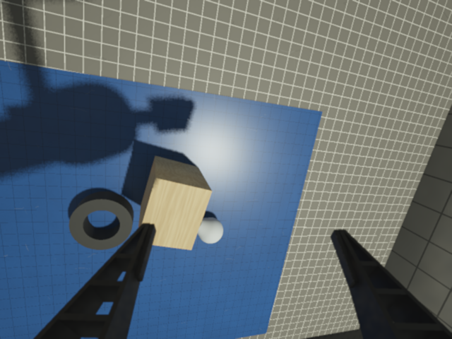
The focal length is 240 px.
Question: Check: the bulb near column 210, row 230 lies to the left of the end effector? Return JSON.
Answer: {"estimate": true}

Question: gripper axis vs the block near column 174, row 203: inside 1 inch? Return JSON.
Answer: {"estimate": false}

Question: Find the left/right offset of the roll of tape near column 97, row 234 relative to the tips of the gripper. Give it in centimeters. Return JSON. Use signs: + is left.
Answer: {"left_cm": 13.7}

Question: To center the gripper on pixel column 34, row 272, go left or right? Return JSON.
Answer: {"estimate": "left"}

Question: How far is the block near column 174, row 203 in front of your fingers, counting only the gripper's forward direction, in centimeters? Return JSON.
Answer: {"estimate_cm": 6.2}

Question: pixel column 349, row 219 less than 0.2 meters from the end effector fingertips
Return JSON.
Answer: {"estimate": false}

